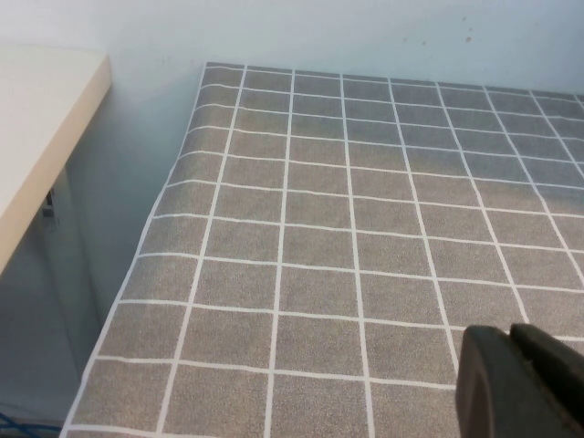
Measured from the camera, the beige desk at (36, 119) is 50 centimetres away.
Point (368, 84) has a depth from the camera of 62 centimetres.
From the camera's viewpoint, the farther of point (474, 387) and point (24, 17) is point (24, 17).
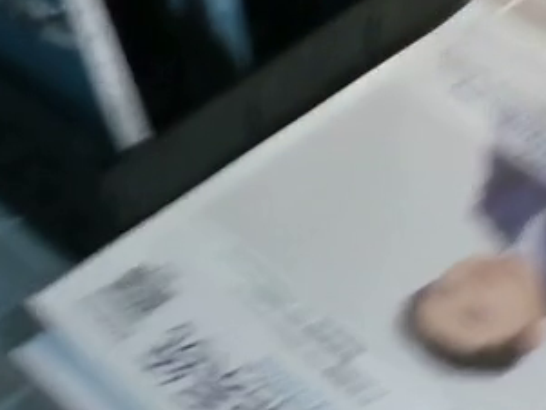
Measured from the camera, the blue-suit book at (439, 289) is 45 centimetres away.
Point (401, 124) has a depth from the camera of 51 centimetres.
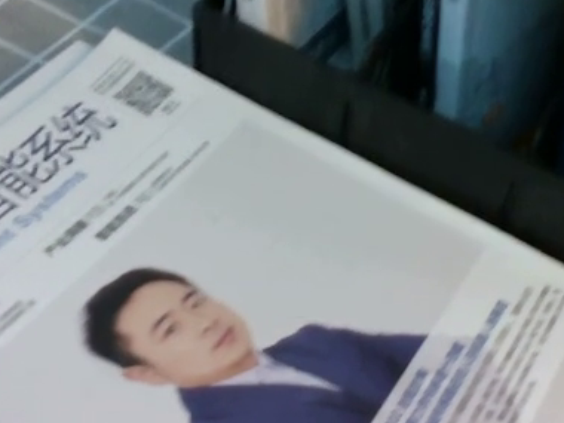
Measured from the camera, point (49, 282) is 37 centimetres away.
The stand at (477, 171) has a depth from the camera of 39 centimetres.
